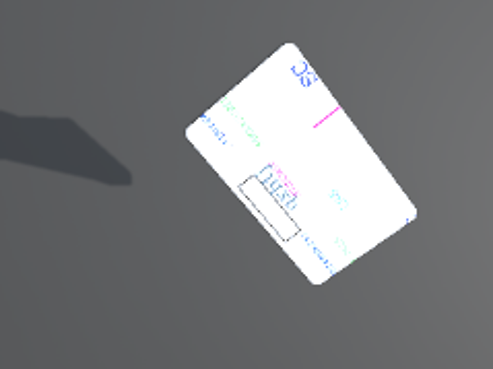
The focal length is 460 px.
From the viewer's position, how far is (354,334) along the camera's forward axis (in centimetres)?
20.3

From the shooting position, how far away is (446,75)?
0.173 metres

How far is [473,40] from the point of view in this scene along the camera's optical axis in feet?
0.554

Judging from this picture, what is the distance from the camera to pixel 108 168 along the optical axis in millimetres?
195

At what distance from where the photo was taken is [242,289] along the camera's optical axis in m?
0.203

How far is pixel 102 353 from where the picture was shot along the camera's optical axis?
21.8 centimetres

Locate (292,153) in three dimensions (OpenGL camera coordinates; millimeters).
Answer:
(19, 12, -185)

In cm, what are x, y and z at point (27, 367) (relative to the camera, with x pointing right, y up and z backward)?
(-10.4, -8.9, -22.4)

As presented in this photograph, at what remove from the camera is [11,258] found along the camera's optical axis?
210mm

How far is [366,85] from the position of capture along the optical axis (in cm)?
17.7
